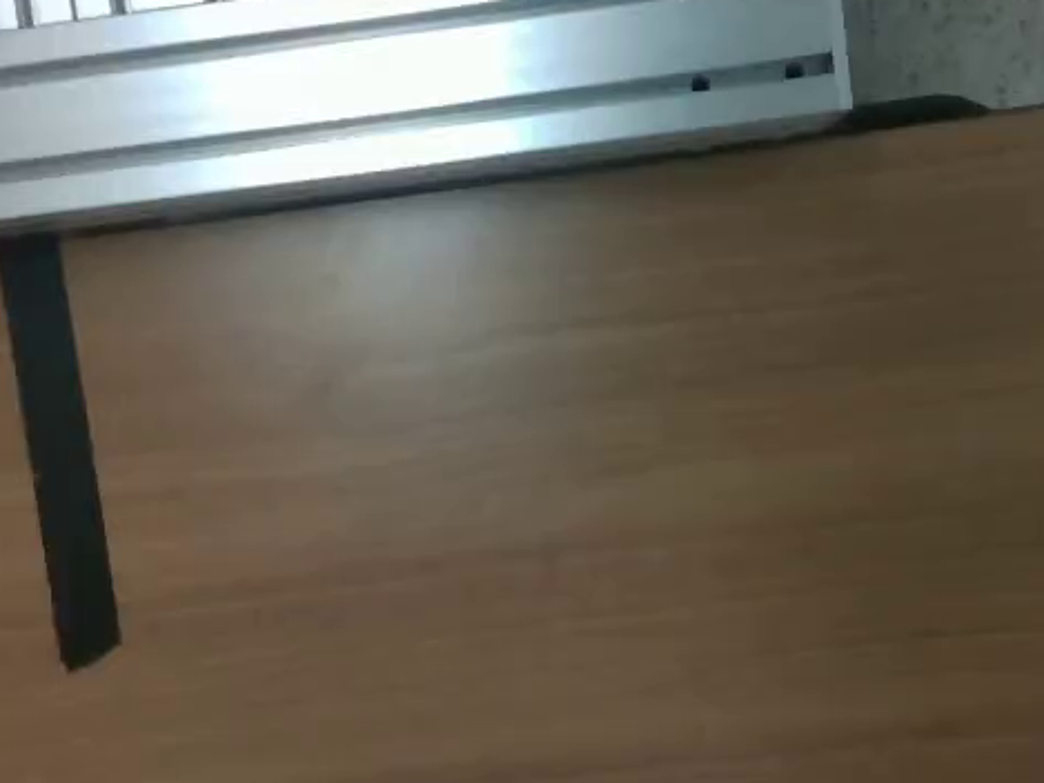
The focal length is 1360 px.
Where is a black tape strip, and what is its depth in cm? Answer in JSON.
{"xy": [30, 263], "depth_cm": 50.3}
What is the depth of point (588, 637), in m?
0.500
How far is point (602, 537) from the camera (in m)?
0.498
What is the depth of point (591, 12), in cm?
45.6
